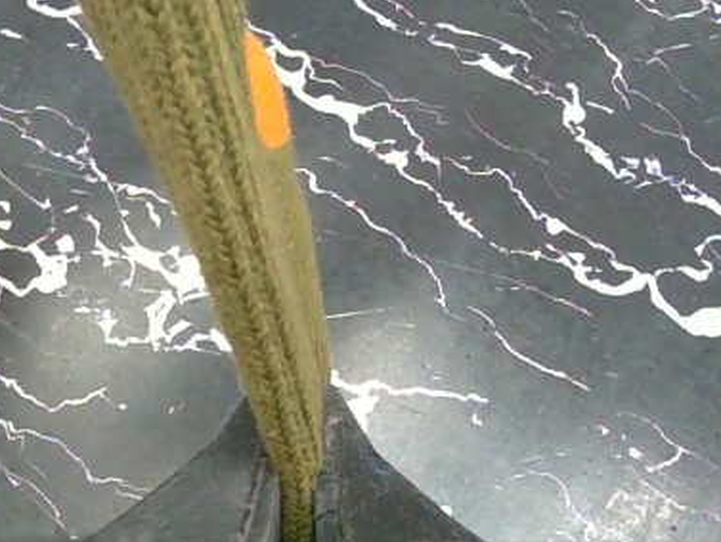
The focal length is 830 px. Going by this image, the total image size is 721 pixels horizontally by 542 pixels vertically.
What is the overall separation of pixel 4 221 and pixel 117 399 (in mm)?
88

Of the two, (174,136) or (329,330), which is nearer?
(174,136)

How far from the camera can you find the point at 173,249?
12.58 inches

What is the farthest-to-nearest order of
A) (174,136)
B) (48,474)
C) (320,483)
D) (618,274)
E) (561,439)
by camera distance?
(618,274), (561,439), (48,474), (320,483), (174,136)

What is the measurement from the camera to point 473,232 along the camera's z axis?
0.334 meters

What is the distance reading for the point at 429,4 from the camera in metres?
0.380

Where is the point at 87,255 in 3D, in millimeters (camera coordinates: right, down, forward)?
(-106, -6, 315)

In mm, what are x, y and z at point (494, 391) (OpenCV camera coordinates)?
(49, 45, 308)

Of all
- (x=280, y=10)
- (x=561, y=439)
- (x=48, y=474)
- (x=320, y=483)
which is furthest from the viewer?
(x=280, y=10)

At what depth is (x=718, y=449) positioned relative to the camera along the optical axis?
1.004ft

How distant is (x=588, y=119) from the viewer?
362 mm

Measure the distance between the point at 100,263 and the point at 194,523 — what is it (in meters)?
0.250

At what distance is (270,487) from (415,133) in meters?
0.271

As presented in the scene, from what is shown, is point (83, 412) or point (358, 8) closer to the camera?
point (83, 412)

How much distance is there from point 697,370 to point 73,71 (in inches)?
11.03

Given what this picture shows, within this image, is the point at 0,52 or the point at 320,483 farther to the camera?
the point at 0,52

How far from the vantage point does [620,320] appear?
0.324 meters

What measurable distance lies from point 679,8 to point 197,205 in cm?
37.7

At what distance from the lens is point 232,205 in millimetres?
70

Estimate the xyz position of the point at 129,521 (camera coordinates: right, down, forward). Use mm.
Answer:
(-24, 26, 83)

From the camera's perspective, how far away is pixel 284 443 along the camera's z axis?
95 mm

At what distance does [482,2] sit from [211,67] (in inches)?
13.55

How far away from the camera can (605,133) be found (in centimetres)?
35.9
